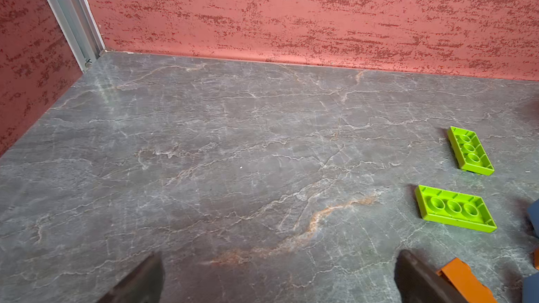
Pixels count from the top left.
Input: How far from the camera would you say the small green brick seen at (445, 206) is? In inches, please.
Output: 9.2
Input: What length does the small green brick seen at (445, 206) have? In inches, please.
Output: 2.8
